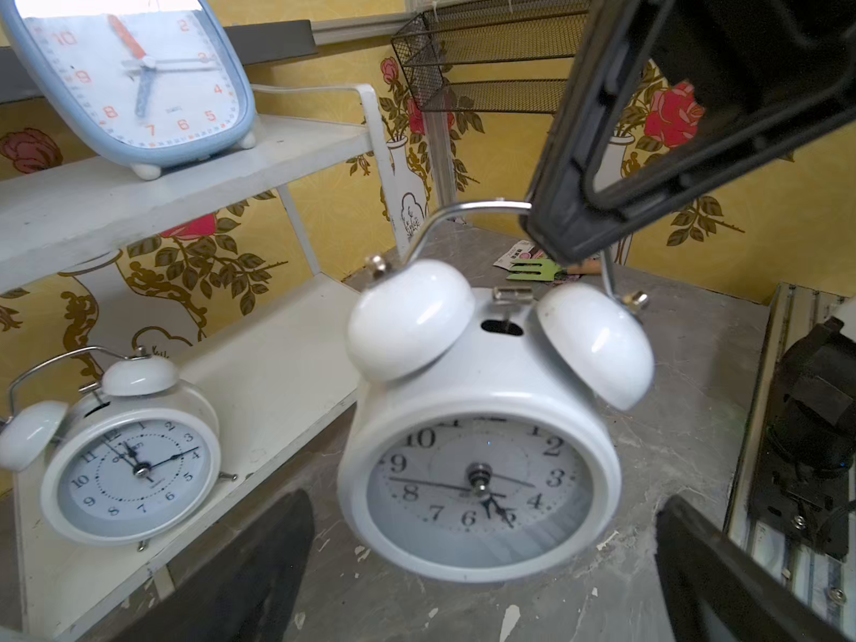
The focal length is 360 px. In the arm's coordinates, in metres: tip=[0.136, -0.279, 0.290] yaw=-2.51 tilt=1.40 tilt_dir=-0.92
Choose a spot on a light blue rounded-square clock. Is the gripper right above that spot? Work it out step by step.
Light blue rounded-square clock: at (135, 68)
Going straight down, the gripper lands at: (480, 547)
Error right in the image ≈ -0.177 m
Error up in the image ≈ 0.182 m
Image right, in the arm's axes = (cos(yaw), sin(yaw)) = (cos(-2.51), sin(-2.51)) = (-0.807, -0.590)
Image up, in the arm's axes = (-sin(yaw), cos(yaw)) = (0.590, -0.807)
Move = error right × image right + error up × image up = -0.177 × (-0.807, -0.590) + 0.182 × (0.590, -0.807) = (0.250, -0.042) m
Goal = tip + move = (0.136, -0.279) + (0.250, -0.042) = (0.386, -0.321) m
Length of the move = √(0.250² + (-0.042)²) = 0.254 m
Lined up (within 0.02 m)? 0.254 ≥ 0.02, so no
